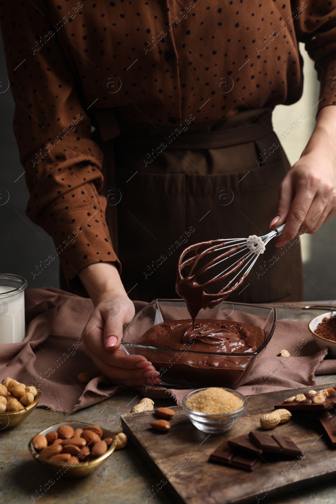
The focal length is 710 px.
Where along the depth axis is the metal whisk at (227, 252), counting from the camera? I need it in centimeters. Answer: 99.9cm
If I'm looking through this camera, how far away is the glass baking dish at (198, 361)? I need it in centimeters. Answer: 93.6cm
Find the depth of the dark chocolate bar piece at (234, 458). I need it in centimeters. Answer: 77.7cm
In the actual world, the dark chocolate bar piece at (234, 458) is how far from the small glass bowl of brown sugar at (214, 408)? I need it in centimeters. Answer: 6.8cm
